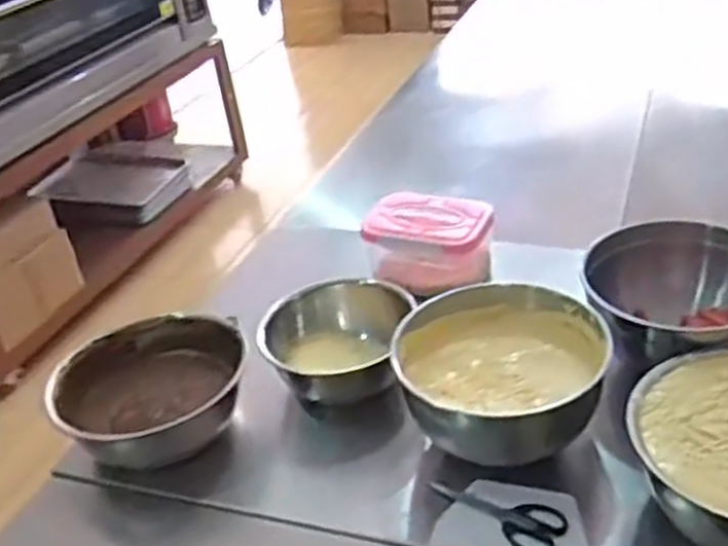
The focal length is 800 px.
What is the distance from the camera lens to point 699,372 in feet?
3.296

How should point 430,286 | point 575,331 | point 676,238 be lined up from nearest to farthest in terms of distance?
point 575,331, point 676,238, point 430,286

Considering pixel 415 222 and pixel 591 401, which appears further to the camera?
pixel 415 222

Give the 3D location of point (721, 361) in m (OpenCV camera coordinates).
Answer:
(0.461, 0.114, 1.002)

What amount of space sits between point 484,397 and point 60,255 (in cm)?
203.9

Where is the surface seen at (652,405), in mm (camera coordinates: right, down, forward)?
(369, 170, 1000)

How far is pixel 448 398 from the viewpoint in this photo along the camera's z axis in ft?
3.584

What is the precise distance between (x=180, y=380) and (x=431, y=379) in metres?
0.411

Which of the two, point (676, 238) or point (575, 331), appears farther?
point (676, 238)

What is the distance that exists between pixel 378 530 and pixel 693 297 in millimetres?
609

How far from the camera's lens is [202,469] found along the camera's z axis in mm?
1227

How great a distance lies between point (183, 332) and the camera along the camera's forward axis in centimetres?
129.6

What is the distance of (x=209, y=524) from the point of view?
3.732ft

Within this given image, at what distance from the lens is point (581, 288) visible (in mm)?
1191

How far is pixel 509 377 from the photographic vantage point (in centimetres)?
110.4

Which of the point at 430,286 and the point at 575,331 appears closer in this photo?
the point at 575,331

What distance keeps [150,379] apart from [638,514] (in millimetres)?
747

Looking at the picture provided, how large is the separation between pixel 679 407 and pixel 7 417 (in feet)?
6.754

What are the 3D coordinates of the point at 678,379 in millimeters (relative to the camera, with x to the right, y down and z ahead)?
(407, 139, 1009)

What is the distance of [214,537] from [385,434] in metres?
0.281

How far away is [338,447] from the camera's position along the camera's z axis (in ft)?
4.009

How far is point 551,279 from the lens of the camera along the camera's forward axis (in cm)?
129.2

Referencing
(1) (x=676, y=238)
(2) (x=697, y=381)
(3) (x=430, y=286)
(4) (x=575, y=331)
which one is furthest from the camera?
(3) (x=430, y=286)
